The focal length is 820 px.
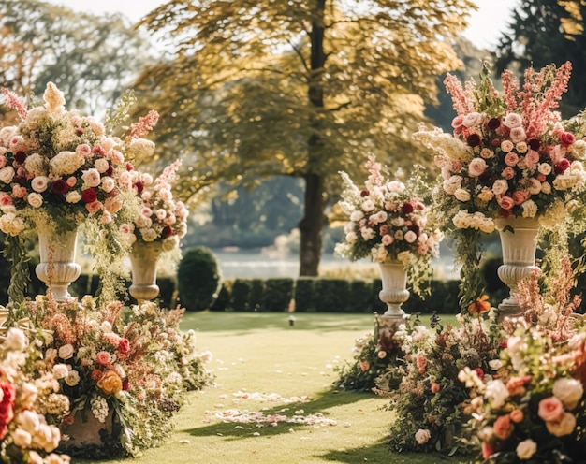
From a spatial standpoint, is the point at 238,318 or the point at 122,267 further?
the point at 238,318

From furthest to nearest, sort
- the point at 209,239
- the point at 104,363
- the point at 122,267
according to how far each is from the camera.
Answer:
1. the point at 209,239
2. the point at 122,267
3. the point at 104,363

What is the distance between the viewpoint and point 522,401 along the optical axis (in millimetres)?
3951

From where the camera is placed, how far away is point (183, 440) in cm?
703

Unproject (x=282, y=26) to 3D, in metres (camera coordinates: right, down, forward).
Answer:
(-0.29, -5.55, 22.14)

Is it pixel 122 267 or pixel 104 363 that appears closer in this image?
pixel 104 363

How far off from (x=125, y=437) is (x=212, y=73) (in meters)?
17.1

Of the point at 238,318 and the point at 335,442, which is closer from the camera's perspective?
the point at 335,442

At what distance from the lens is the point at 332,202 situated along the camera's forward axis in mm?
31500

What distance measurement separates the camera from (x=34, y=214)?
7027 mm

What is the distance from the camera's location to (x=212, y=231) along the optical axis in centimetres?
5809

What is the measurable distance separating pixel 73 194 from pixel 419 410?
11.1 ft

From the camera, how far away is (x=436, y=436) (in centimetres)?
656

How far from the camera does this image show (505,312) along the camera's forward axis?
23.4ft

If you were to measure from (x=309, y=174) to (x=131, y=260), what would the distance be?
12380mm

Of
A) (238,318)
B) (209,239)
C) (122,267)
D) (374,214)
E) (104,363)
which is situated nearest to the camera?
(104,363)

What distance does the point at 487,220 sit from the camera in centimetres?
691

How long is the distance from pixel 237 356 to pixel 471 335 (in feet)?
22.2

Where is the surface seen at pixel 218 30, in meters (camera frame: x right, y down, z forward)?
(-1.95, -5.29, 21.52)

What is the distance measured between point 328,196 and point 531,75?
18447 mm

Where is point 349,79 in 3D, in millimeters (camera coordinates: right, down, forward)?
(1468, -3968, 21266)

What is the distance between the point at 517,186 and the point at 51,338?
3945 mm

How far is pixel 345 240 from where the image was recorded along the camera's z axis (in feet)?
33.2
